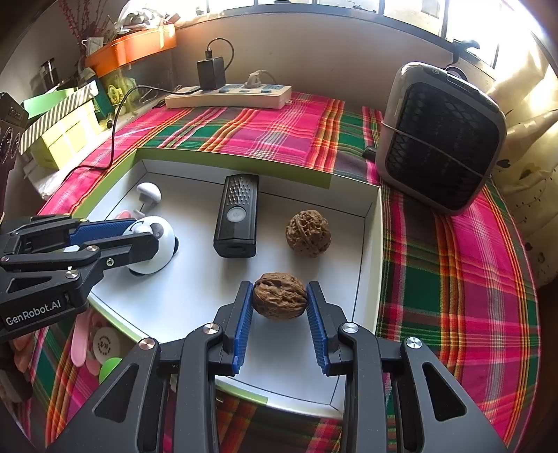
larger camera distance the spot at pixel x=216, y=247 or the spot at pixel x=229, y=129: The spot at pixel x=229, y=129.
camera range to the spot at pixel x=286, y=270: 5.5 inches.
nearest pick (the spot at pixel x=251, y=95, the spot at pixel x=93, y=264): The spot at pixel x=93, y=264.
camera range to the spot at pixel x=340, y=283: 5.3 inches.
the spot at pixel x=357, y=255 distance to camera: 5.7 inches.
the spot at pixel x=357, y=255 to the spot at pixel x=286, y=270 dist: 2.1 inches.
